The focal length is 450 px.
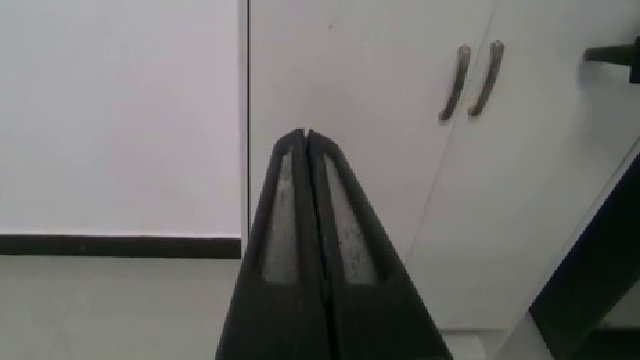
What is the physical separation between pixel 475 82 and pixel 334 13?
177 mm

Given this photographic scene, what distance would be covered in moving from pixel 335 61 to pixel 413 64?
80mm

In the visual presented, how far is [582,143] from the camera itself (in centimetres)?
58.1

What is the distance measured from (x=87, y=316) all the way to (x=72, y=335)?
0.155 ft

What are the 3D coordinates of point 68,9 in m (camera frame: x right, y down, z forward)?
(-0.386, -0.263, 0.652)

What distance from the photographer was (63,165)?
848 mm

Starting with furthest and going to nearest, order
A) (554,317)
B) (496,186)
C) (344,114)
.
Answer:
(554,317), (496,186), (344,114)

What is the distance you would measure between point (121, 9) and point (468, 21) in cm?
50.8

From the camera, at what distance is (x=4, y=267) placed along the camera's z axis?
0.977m

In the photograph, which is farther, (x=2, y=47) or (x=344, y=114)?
(x=2, y=47)

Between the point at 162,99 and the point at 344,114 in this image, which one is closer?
the point at 344,114

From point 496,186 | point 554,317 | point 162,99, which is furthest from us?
point 554,317

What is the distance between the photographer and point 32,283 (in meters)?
0.960

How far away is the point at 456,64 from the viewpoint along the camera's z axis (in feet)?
1.573

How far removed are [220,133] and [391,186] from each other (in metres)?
0.381

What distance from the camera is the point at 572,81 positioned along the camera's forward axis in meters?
0.519

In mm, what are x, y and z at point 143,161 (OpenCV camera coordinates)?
(-346, -37, 860)

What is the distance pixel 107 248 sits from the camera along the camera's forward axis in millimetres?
1004

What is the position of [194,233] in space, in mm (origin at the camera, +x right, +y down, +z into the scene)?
(-284, 120, 1010)

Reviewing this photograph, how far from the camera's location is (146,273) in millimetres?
1010

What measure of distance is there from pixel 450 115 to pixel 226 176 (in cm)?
52.1

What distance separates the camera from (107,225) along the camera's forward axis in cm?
96.7

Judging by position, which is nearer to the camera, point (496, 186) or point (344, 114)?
point (344, 114)
